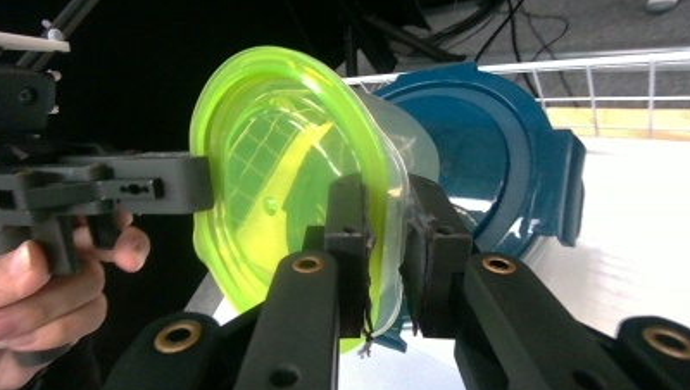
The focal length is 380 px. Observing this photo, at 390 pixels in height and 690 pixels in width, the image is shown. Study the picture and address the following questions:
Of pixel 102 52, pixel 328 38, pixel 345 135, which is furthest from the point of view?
pixel 328 38

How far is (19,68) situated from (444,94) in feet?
0.72

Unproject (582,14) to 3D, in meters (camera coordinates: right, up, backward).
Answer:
(0.841, 0.640, -1.313)

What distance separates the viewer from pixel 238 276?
0.16 meters

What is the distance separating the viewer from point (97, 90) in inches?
38.55

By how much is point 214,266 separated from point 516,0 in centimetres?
174.5

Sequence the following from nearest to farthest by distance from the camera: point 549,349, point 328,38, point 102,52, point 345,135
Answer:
point 549,349 → point 345,135 → point 102,52 → point 328,38

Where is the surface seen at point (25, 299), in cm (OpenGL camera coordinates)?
(-14.8, -4.8, -17.2)

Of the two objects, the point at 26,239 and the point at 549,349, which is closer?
the point at 549,349

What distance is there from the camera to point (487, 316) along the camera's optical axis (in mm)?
62

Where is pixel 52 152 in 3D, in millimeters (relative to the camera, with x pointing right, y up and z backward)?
(-144, 21, -182)

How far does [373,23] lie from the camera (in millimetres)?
1385

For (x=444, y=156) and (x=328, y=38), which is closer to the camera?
(x=444, y=156)

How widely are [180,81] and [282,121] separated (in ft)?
3.81

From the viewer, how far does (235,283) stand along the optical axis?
0.524ft

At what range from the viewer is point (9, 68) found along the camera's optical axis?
18.1 cm

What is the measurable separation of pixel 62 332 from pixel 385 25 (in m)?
1.42

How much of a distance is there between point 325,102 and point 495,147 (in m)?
0.11

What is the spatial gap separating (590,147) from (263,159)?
0.19m

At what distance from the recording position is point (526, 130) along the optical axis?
0.568 ft

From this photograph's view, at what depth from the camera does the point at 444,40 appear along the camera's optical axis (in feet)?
5.20

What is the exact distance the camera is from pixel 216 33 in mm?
1186

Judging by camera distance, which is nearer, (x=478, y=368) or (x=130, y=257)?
(x=478, y=368)
